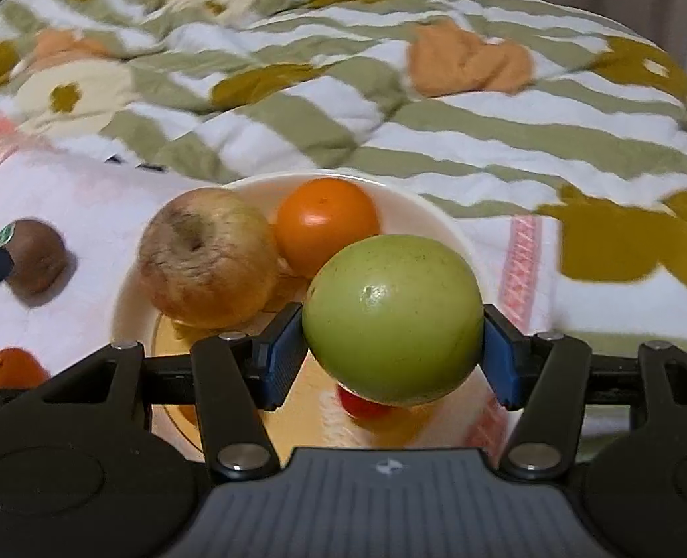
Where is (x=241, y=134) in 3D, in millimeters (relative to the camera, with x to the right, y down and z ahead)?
(-134, -183, 611)

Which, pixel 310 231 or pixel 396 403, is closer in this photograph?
pixel 396 403

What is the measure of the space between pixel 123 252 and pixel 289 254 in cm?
13.0

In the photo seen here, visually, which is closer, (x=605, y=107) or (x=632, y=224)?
(x=632, y=224)

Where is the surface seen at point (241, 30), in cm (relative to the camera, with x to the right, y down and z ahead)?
(-21.5, -48.9, 88.8)

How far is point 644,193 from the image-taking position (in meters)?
0.540

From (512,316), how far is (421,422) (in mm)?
83

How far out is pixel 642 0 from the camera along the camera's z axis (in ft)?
3.174

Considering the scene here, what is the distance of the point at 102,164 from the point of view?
390 millimetres

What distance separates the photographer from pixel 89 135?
2.341ft

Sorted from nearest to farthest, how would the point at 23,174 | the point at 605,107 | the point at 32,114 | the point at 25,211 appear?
1. the point at 25,211
2. the point at 23,174
3. the point at 605,107
4. the point at 32,114

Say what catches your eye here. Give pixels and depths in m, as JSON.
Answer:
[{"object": "green fruit", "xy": [394, 316], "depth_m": 0.117}]

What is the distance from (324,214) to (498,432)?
0.137 meters

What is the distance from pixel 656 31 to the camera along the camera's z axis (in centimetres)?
100.4

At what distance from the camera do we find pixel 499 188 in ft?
1.697

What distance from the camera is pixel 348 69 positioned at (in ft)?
2.279

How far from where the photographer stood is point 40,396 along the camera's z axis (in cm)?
7.1

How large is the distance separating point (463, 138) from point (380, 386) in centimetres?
60.9
